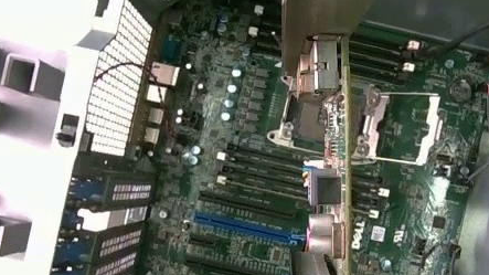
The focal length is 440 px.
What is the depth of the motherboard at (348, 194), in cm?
40.8
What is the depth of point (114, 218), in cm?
32.2
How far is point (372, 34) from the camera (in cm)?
40.4
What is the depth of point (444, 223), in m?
0.402
